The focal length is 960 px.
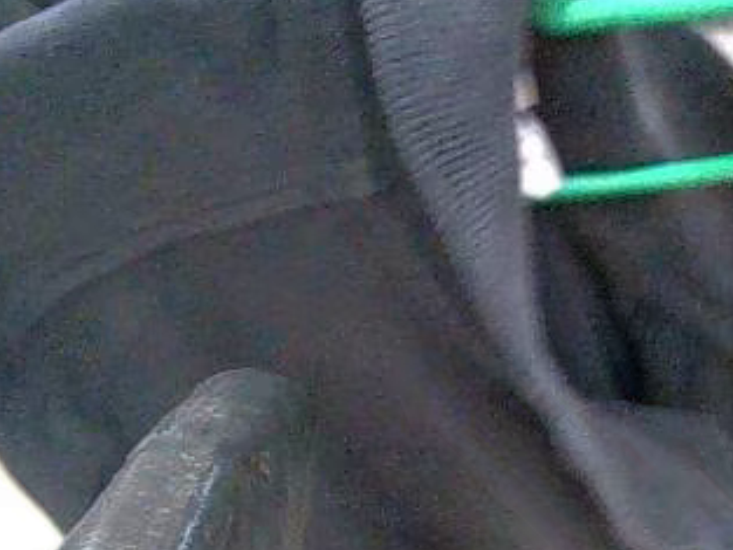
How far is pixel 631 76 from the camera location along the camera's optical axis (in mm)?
190

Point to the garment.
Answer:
[312,263]

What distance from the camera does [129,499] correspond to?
72 millimetres

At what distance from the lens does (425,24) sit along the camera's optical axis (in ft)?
0.463

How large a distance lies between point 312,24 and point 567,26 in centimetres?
5.2

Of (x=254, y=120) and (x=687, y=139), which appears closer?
(x=254, y=120)

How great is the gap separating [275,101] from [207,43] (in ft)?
0.042

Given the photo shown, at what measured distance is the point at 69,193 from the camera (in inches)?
6.49

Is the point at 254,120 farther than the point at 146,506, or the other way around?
the point at 254,120

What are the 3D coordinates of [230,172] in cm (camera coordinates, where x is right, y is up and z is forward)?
(-2.1, 1.6, 15.9)

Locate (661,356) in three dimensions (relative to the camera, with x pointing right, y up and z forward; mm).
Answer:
(75, -21, 234)

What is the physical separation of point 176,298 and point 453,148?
5.9 centimetres

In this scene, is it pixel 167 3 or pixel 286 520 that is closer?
pixel 286 520

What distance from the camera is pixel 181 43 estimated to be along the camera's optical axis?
0.150 meters

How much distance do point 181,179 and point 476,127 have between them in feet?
0.162

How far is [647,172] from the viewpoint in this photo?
0.661 ft

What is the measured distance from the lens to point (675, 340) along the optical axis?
0.232m

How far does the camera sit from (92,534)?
6.9 cm
